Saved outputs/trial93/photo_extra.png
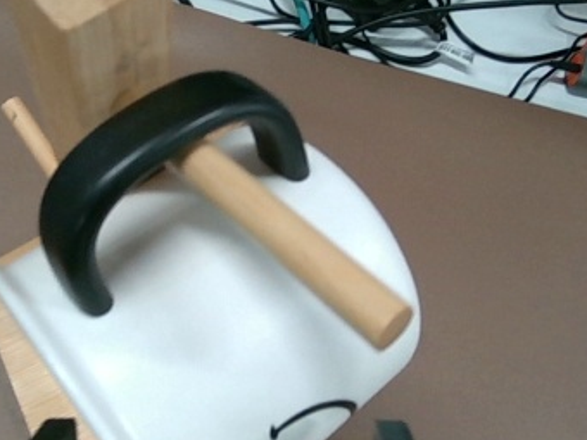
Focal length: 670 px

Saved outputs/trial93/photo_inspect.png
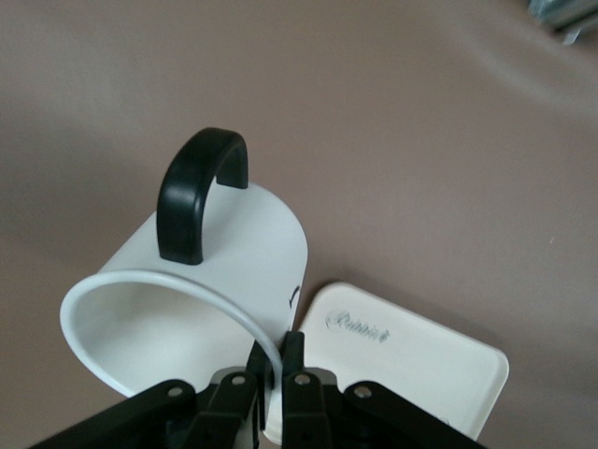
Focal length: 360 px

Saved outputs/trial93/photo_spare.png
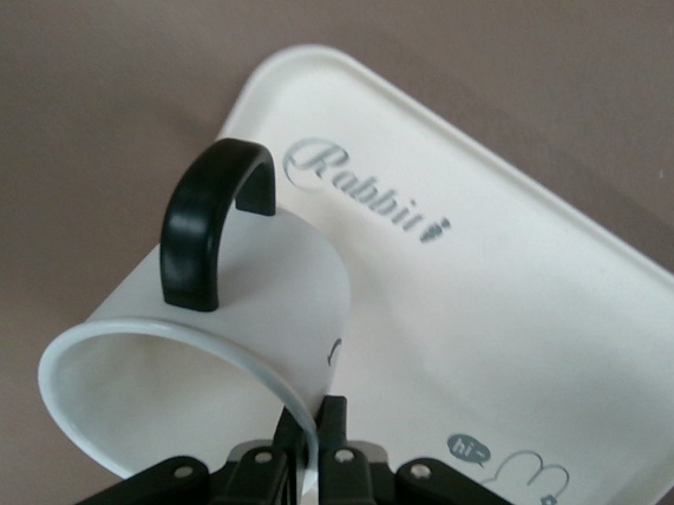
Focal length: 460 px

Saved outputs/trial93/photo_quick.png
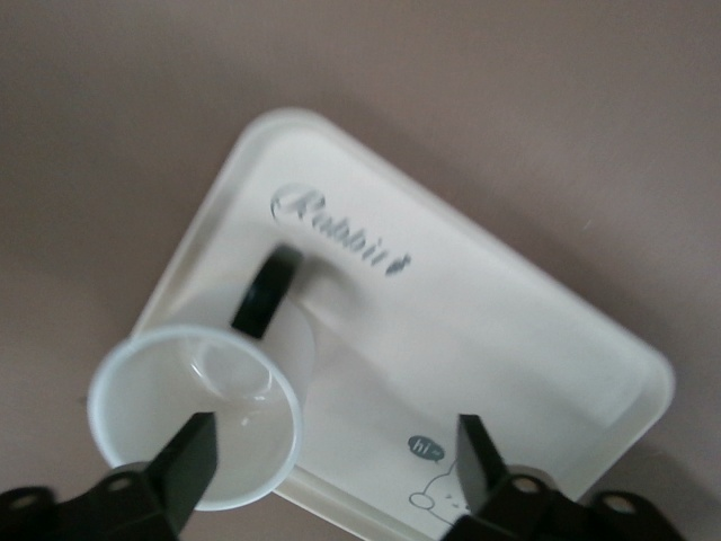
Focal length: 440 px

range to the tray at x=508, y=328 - 26.7 cm
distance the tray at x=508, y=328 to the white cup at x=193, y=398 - 19.5 cm
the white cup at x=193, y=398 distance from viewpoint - 25.9 cm
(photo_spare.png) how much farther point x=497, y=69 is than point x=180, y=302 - 8.4 cm
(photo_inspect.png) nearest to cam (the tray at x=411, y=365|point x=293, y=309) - point x=293, y=309
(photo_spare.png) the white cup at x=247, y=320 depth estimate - 13.4 cm
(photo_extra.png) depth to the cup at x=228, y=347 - 14.6 cm
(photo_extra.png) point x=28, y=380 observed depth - 40.2 cm
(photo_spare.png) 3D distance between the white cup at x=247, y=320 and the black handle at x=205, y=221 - 3.4 cm
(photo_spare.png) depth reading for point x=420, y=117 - 21.4 cm
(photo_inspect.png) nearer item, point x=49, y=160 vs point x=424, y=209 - point x=49, y=160
